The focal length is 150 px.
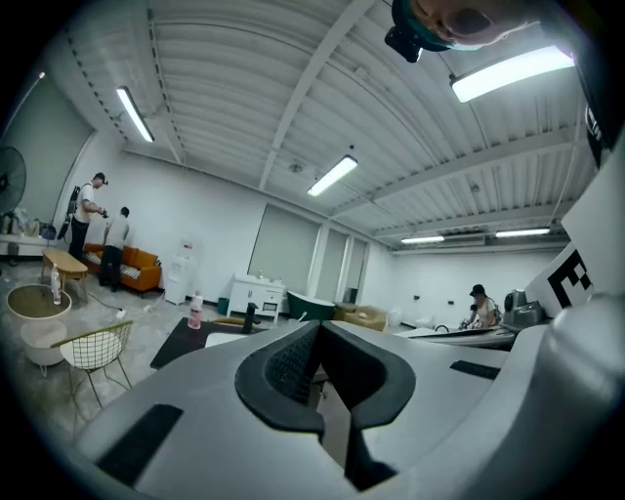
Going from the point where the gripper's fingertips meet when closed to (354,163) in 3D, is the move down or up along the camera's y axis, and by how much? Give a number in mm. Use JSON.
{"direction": "up", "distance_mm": 1058}

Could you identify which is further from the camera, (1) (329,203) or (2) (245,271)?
(1) (329,203)

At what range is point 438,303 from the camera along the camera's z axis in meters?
3.354

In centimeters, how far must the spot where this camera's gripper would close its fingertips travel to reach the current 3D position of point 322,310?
320.6

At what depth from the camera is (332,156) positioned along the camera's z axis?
1937mm

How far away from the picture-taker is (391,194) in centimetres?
216.7

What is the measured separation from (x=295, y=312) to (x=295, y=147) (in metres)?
2.983

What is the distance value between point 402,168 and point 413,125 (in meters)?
0.717

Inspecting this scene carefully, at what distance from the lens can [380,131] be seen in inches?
52.20

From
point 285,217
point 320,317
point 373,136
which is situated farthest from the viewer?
point 285,217

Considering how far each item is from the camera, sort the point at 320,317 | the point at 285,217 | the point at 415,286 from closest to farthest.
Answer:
the point at 320,317, the point at 285,217, the point at 415,286

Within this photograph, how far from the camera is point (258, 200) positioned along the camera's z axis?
3148 mm

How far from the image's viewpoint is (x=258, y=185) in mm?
2938

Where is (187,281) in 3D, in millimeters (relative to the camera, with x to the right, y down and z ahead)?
(-2423, 614, 2241)

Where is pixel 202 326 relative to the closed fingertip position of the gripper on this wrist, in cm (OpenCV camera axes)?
(-63.1, 37.6, 53.5)

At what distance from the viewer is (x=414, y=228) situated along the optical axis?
10.682ft

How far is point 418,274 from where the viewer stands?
4.169 meters

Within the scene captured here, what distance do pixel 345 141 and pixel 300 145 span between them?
2.080ft

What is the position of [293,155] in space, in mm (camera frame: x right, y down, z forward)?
(-333, -1428, 2017)

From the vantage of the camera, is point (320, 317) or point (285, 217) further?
point (285, 217)

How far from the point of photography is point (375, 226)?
160.89 inches

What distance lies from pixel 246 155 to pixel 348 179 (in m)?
1.822

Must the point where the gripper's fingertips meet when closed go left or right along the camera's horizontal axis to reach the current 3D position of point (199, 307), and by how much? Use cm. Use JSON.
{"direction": "left", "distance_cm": 59.8}

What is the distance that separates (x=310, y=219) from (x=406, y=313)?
4.266 metres

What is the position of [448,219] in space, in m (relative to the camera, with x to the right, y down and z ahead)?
(2.876, -0.651, 2.515)

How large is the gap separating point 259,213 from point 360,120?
265.2 centimetres

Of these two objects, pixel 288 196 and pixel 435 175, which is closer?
pixel 435 175
